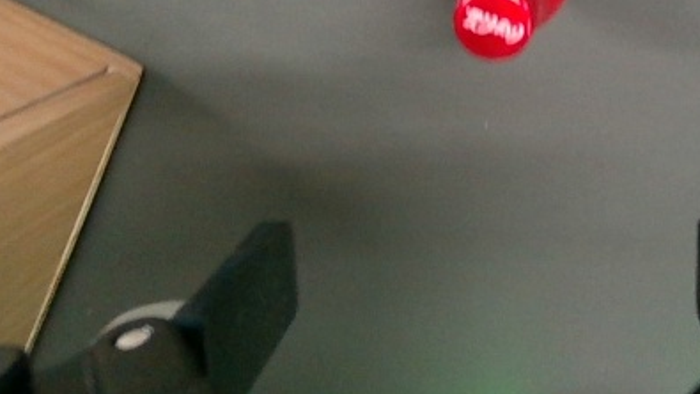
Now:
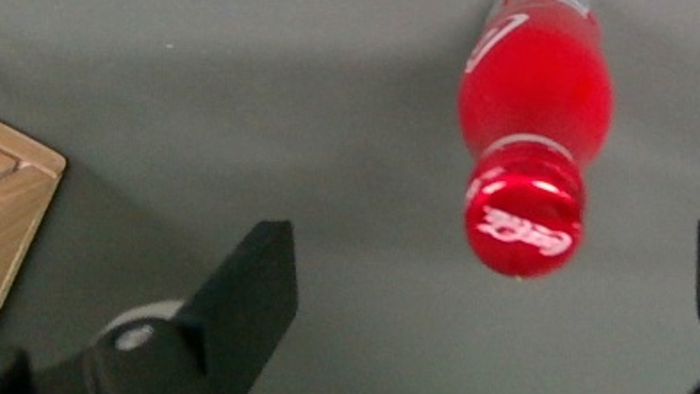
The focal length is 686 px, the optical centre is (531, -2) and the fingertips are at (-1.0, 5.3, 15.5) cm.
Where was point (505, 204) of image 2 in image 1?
[480, 5]
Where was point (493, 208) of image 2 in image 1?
[472, 8]
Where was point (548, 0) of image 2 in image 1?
out of view
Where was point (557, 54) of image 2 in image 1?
out of view
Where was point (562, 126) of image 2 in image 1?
out of view
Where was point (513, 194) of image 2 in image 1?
[486, 0]
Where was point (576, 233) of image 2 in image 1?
[530, 28]
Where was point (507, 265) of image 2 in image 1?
[482, 51]
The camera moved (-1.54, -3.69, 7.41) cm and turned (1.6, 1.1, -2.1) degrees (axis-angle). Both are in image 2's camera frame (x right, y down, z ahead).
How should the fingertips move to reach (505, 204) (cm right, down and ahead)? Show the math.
Match in image 1: (480, 5)
Lens distortion: small
Corrected for the turn = (480, 5) rotated by (-1.6, -1.1, 2.1) degrees = (466, 22)
Shift in y = 22 - 204 = -182 px
Pixels from centre = 22 - (-2) = 24 px
Depth = (focal length * move down - pixels from centre * move ahead) / shift = (686 * (-3.69) - 24 * 7.41) / (-182) = (-2531.34 - 177.84) / (-182) = -2709.18 / (-182) = 14.9 cm
Right of the camera = (x - centre x) * depth / focal length = (505 - 531) * 14.9 / 686 = -0.6 cm
Down from the camera = (y - centre y) * depth / focal length = (204 - (-2)) * 14.9 / 686 = 4.5 cm
From the fingertips = (right, down, depth) - fingertips = (-0.6, 4.5, 14.9) - (-1.0, 5.3, 15.5) = (0.4, -0.8, -0.6) cm
Would the fingertips close on that exact spot? yes
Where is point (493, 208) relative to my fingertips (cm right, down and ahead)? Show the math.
Match in image 1: (472, 8)
Lens distortion: small
Corrected for the turn = (472, 8) rotated by (-1.6, -1.1, 2.1) degrees = (458, 25)
Shift in y = 25 - 208 = -183 px
Pixels from centre = 25 - (-2) = 27 px
Depth = (focal length * move down - pixels from centre * move ahead) / shift = (686 * (-3.69) - 27 * 7.41) / (-183) = (-2531.34 - 200.07) / (-183) = -2731.41 / (-183) = 14.9 cm
Right of the camera = (x - centre x) * depth / focal length = (493 - 531) * 14.9 / 686 = -0.8 cm
Down from the camera = (y - centre y) * depth / focal length = (208 - (-2)) * 14.9 / 686 = 4.6 cm
From the fingertips = (right, down, depth) - fingertips = (-0.8, 4.6, 14.9) - (-1.0, 5.3, 15.5) = (0.2, -0.7, -0.6) cm
Would the fingertips close on that exact spot? yes
